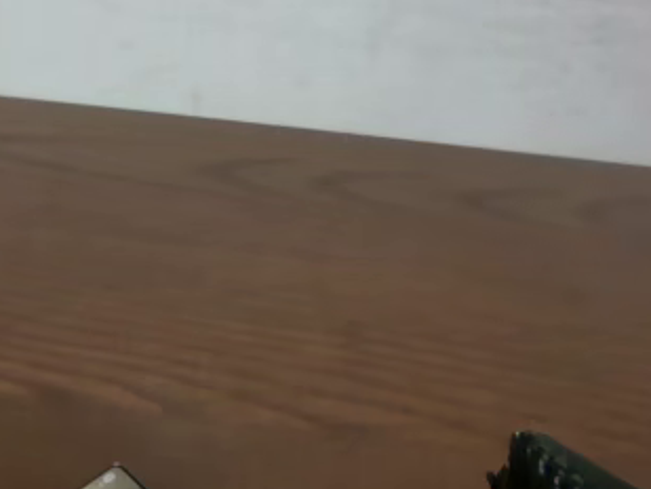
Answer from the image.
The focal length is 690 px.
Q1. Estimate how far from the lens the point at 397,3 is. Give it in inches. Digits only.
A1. 22.4

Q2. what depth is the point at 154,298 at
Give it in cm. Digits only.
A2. 38.2

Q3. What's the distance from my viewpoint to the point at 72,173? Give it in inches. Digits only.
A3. 19.1

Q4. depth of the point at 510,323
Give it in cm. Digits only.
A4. 42.5

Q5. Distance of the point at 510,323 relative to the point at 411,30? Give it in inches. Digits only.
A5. 10.9

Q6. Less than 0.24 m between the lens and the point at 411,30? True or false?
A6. false

